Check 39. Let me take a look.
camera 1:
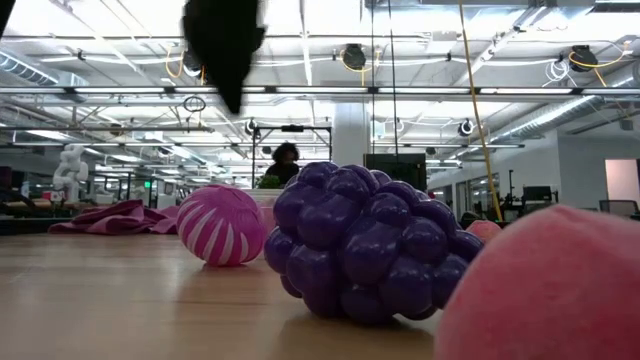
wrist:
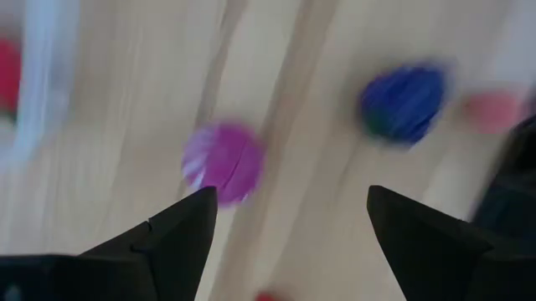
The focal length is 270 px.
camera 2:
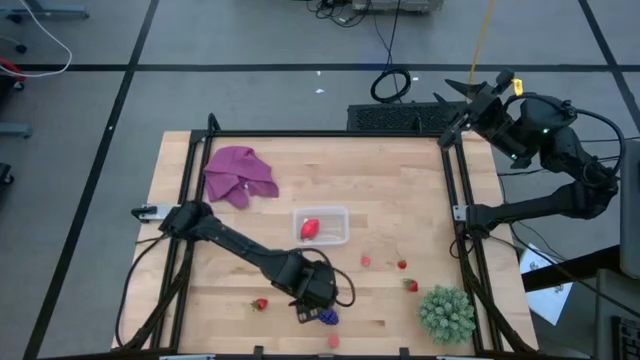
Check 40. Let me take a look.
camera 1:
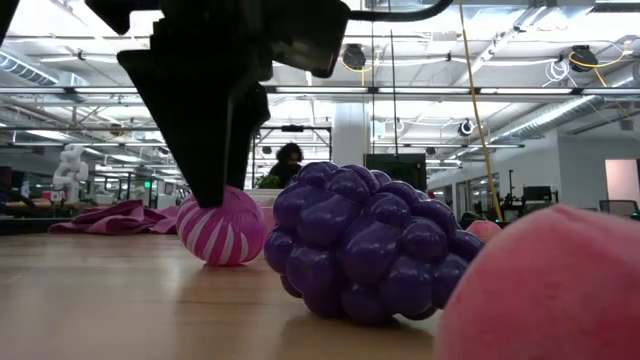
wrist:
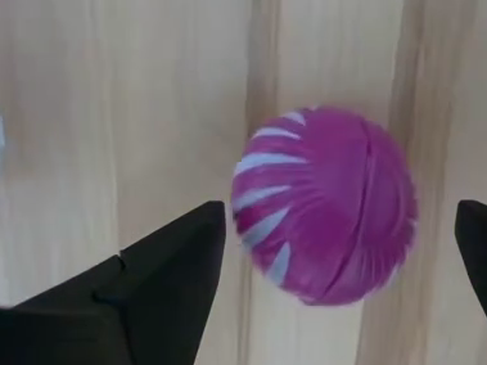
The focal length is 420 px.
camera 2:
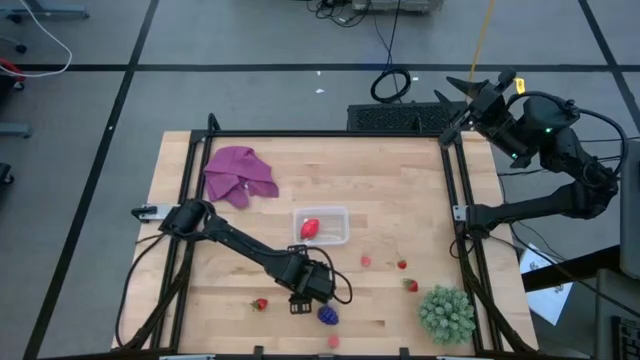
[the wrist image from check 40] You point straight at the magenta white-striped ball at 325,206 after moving 0.006 metres left and 0.009 metres up.
